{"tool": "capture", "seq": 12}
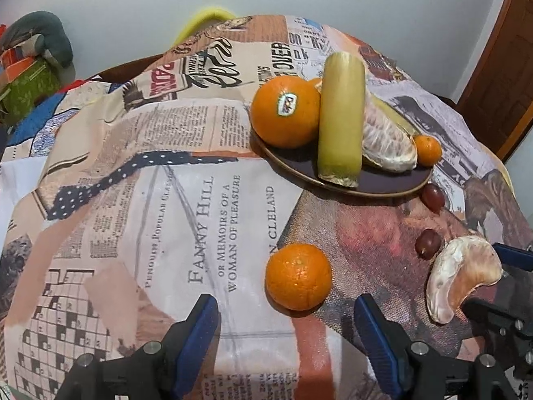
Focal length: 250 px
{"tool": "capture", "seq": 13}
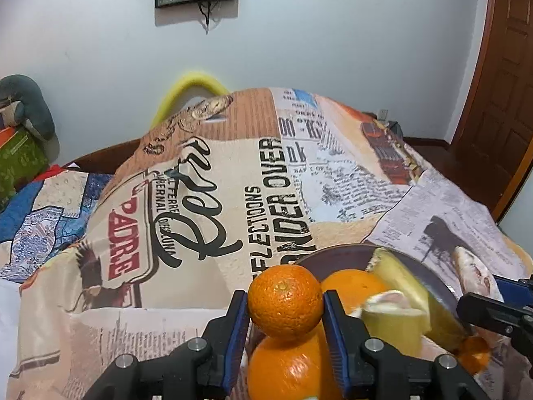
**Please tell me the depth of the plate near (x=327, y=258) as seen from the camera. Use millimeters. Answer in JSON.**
{"estimate_mm": 217}

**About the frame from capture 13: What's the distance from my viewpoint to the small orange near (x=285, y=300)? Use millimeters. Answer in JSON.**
{"estimate_mm": 102}

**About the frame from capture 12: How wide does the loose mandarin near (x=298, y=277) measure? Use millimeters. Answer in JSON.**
{"estimate_mm": 36}

